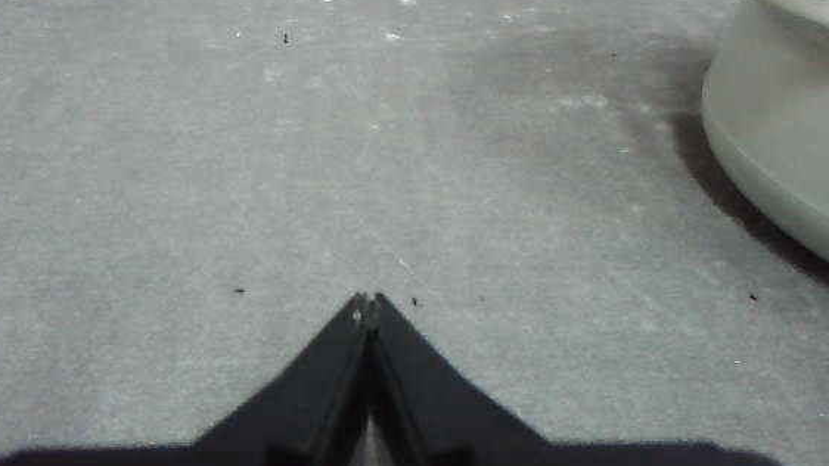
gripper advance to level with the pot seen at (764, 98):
0.189 metres
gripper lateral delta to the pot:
0.176 metres right
